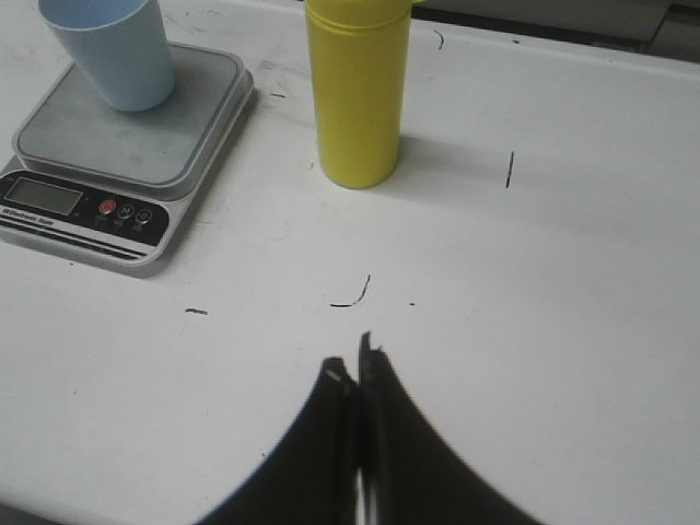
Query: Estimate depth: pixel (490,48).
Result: 20.0 inches
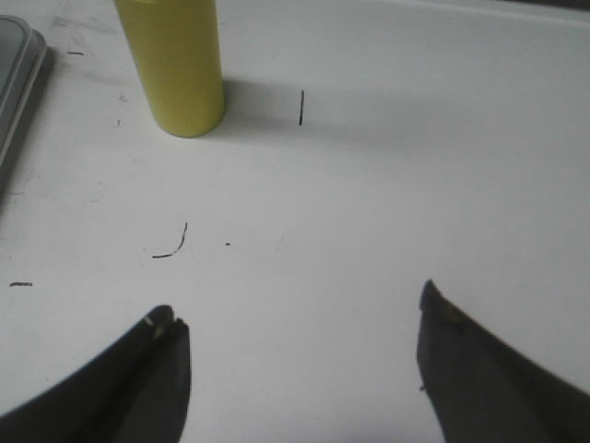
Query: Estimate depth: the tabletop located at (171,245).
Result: 13.8 inches
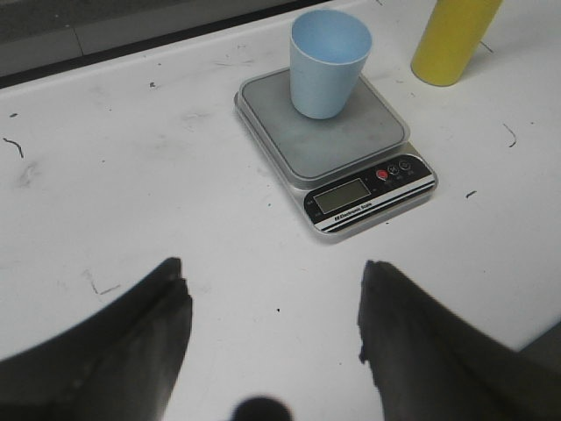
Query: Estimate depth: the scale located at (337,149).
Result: 16.8 inches
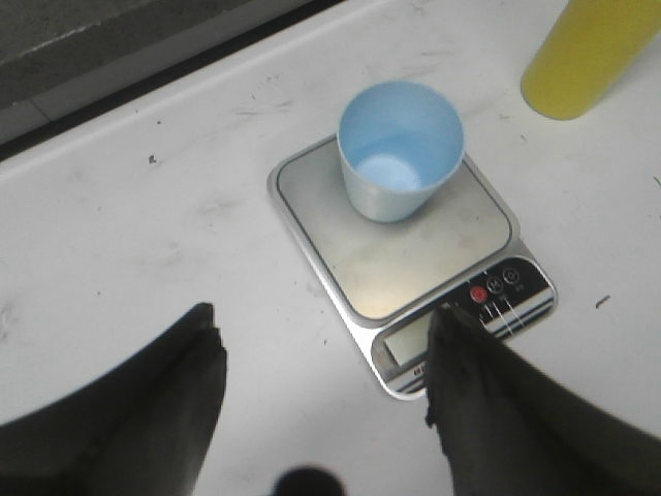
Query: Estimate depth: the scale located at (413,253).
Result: 14.1 inches
